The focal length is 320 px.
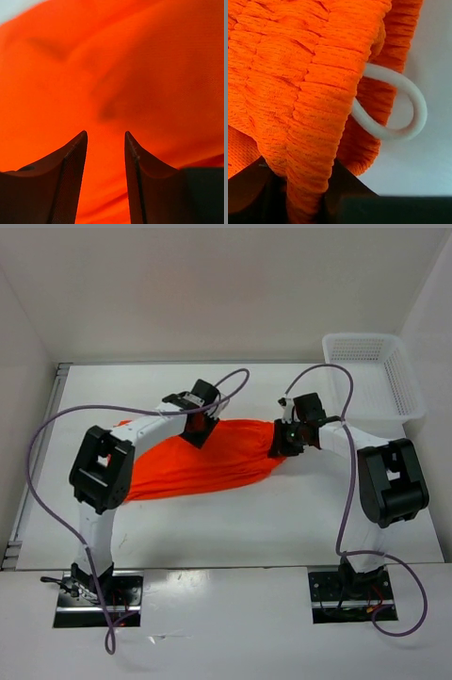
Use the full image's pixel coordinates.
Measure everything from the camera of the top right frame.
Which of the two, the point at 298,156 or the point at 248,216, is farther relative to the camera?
the point at 298,156

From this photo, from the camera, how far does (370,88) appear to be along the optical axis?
0.525ft

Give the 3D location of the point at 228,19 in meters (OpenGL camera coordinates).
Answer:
(-0.047, 0.039, -0.133)

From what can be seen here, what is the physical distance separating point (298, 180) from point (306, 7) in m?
0.06

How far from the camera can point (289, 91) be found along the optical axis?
0.10m

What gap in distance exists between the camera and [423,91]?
0.16 m

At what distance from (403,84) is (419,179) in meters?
0.06

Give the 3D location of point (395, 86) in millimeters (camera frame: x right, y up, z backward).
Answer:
(24, 11, -146)

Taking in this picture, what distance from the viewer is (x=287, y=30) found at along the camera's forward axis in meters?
0.11

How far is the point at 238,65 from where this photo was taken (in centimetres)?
12.5

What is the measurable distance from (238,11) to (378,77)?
66 mm

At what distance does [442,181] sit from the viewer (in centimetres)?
17.6

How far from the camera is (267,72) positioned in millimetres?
112

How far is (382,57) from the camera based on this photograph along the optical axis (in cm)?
15.4

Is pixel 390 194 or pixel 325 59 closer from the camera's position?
pixel 325 59

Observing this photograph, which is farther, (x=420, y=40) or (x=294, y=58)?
(x=420, y=40)

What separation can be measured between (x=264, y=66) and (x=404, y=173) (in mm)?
105
